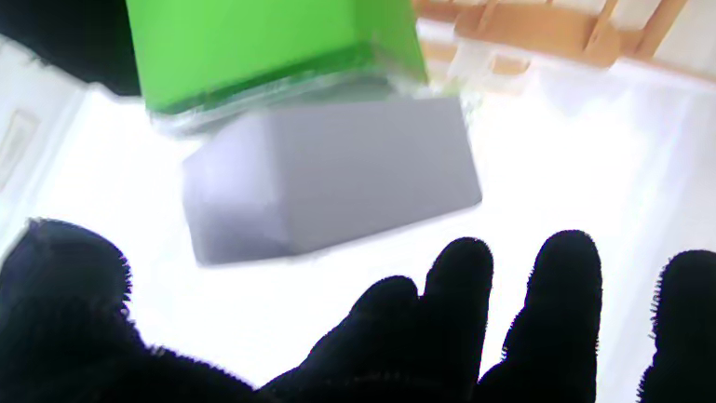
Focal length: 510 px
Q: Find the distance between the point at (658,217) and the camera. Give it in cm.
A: approximately 37.3 centimeters
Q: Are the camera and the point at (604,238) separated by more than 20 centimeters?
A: yep
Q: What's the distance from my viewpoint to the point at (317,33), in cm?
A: approximately 9.8 centimeters
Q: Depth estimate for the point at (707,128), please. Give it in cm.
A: approximately 36.8 centimeters
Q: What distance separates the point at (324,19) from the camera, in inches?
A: approximately 3.8 inches
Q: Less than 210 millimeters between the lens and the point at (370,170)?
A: yep
